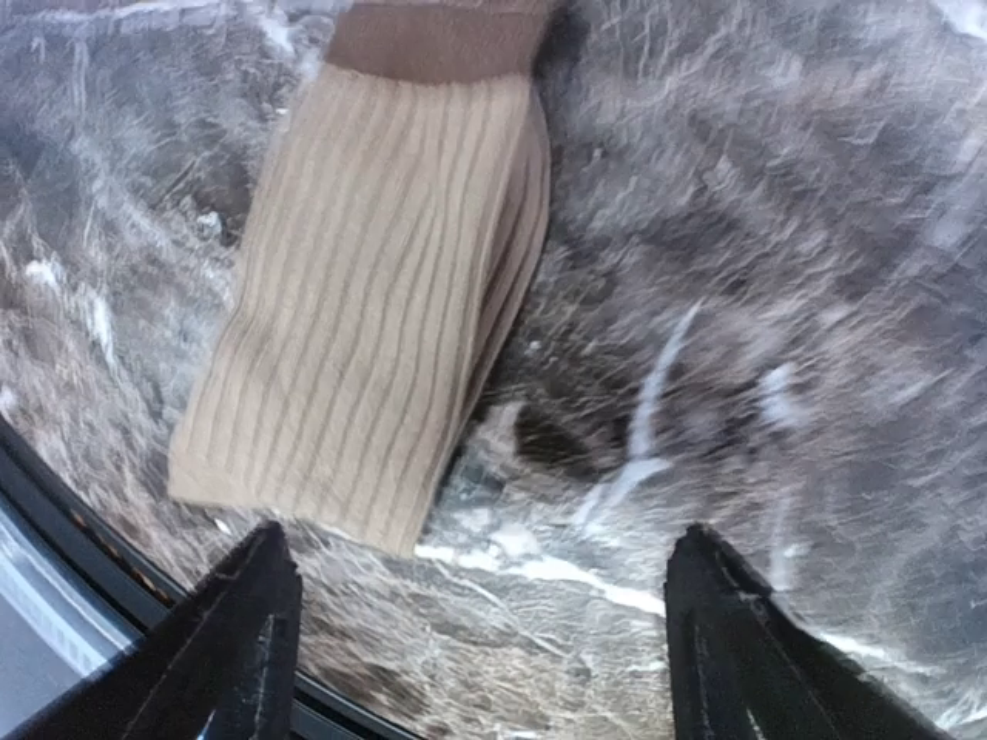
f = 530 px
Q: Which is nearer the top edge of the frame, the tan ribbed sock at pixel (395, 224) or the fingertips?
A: the tan ribbed sock at pixel (395, 224)
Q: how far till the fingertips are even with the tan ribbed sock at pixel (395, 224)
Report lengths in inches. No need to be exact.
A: 3 in
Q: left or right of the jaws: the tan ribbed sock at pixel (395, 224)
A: left
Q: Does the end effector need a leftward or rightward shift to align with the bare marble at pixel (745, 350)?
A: right
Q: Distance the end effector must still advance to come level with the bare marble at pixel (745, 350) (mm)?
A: 62 mm
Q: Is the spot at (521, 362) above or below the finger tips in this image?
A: above
